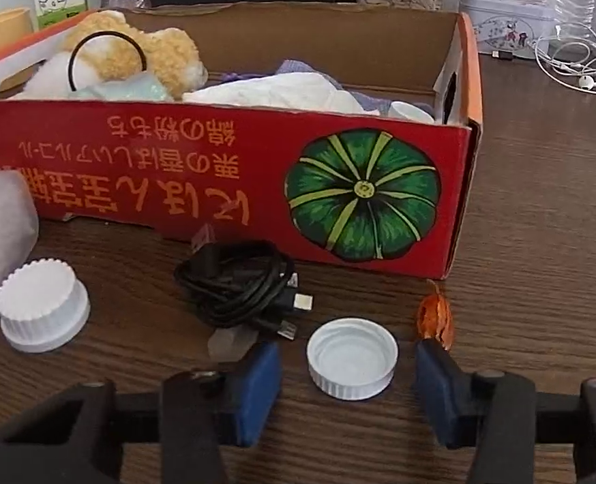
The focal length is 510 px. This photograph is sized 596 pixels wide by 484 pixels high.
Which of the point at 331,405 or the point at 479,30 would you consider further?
the point at 479,30

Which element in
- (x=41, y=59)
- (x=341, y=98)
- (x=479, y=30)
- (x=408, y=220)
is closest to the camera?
(x=408, y=220)

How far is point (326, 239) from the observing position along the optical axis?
20.8cm

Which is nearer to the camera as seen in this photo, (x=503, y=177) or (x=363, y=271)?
(x=363, y=271)

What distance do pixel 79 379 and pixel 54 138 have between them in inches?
4.40

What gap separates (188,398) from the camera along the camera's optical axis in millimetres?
86

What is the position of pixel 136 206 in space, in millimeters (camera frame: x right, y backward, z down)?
(-75, -227, -16)

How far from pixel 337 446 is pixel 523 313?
9.6 cm

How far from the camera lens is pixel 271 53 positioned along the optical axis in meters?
0.396

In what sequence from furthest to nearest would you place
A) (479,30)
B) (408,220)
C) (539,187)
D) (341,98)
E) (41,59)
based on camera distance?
(479,30) → (41,59) → (341,98) → (539,187) → (408,220)

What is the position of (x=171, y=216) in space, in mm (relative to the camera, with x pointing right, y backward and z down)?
(-57, -224, -11)

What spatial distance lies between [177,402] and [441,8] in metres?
0.577

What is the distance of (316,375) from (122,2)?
654 millimetres

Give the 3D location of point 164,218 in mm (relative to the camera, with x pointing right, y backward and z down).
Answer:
(-61, -227, -10)

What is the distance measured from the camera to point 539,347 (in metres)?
0.175

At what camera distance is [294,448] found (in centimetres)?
14.8

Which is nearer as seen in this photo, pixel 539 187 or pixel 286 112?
pixel 286 112

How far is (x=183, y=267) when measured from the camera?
0.201 m

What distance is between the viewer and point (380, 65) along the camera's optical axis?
37.7 cm

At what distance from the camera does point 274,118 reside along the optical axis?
7.05 inches

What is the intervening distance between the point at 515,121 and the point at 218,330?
0.924 feet

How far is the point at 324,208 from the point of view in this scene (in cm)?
19.8

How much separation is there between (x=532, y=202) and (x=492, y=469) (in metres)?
0.226
